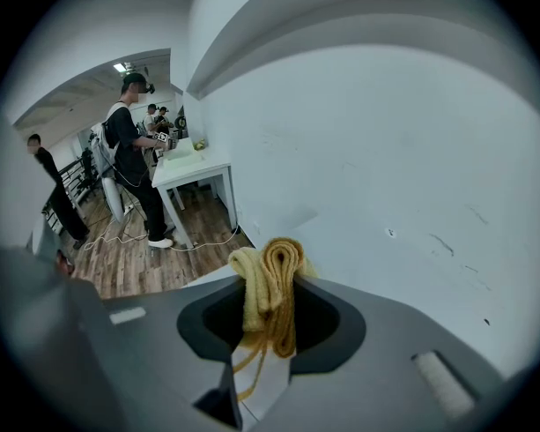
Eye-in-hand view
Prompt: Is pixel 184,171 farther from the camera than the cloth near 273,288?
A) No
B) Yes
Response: B) Yes

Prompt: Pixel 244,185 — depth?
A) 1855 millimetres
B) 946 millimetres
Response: B) 946 millimetres

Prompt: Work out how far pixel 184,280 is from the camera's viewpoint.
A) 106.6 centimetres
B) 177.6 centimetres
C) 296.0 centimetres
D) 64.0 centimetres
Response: A) 106.6 centimetres

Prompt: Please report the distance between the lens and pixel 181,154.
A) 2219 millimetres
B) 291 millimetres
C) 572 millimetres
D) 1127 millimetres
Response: D) 1127 millimetres

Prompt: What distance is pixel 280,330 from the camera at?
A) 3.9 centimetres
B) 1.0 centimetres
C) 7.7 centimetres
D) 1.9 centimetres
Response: C) 7.7 centimetres

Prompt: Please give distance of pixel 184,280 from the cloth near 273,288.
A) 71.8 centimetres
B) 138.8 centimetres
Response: B) 138.8 centimetres

